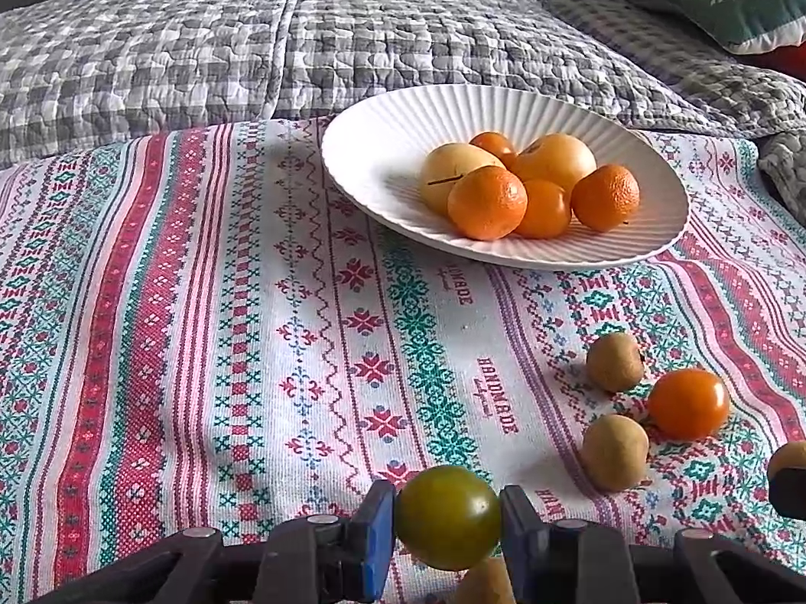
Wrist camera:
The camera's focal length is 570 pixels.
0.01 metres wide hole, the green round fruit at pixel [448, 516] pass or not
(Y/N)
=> N
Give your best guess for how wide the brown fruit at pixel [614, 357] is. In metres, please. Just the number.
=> 0.024
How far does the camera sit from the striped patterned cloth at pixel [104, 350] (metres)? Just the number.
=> 0.219
